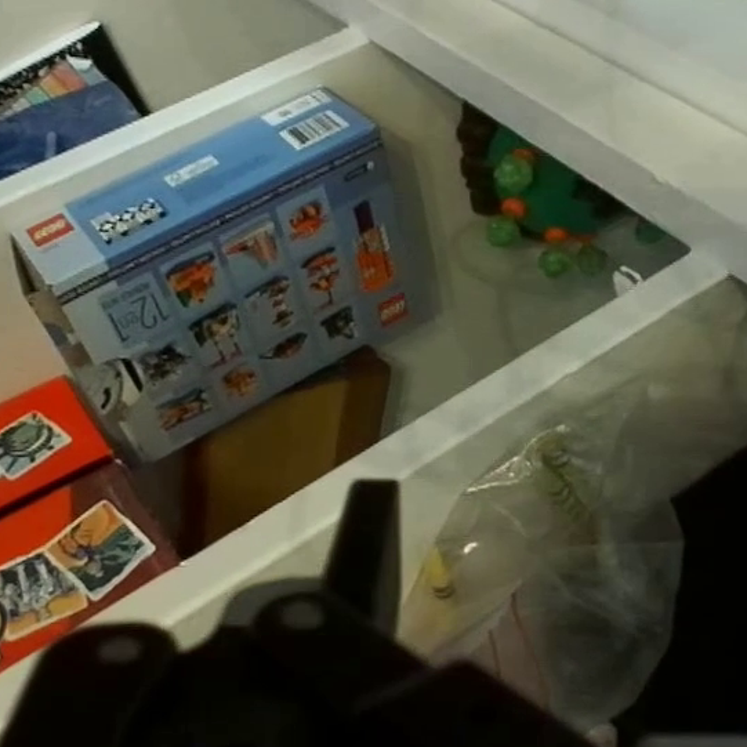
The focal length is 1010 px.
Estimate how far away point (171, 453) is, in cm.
65.0
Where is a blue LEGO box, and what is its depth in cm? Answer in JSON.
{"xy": [228, 267], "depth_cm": 53.6}
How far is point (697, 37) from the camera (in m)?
0.46
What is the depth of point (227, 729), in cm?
11.2
